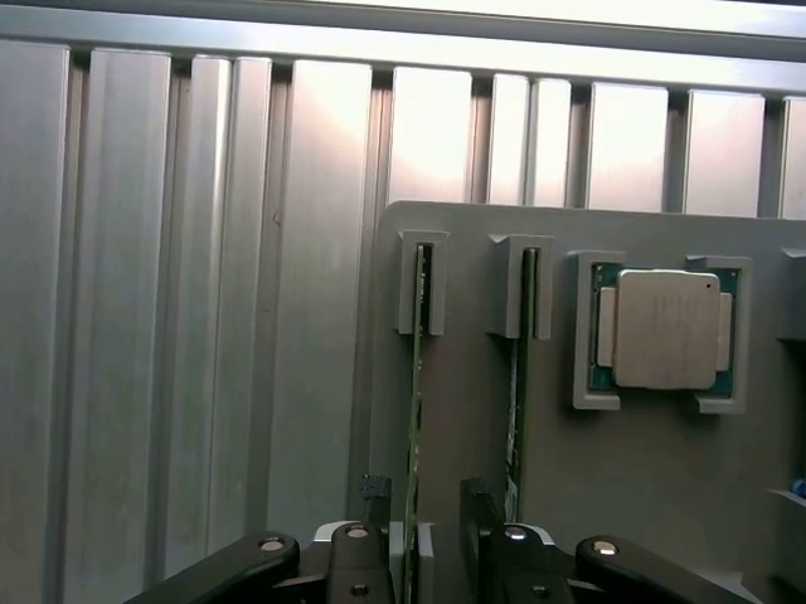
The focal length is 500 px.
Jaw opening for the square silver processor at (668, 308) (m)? 0.038 metres
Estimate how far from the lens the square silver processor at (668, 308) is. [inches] 7.0 inches
